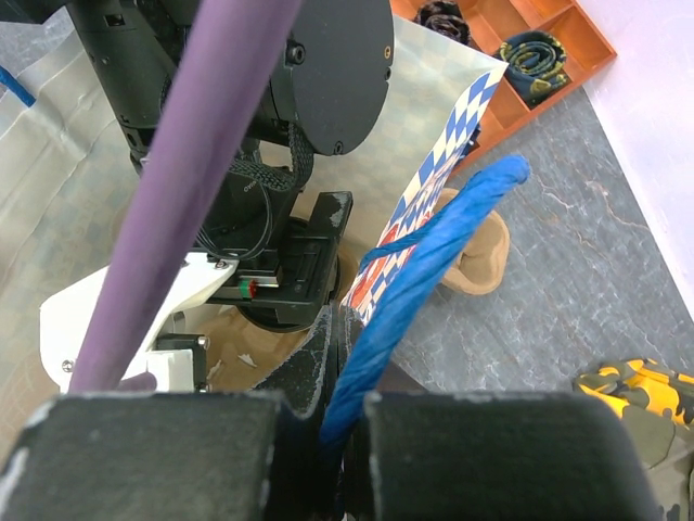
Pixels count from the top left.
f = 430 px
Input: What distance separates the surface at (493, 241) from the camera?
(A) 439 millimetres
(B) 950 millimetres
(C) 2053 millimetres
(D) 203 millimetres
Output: (A)
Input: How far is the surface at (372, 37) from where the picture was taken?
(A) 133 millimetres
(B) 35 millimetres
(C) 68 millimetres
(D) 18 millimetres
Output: (A)
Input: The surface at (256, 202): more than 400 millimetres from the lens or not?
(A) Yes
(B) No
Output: (B)
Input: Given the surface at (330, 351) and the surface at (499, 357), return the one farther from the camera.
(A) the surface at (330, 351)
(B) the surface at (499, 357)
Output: (B)
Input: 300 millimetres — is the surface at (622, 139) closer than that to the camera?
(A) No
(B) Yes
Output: (A)
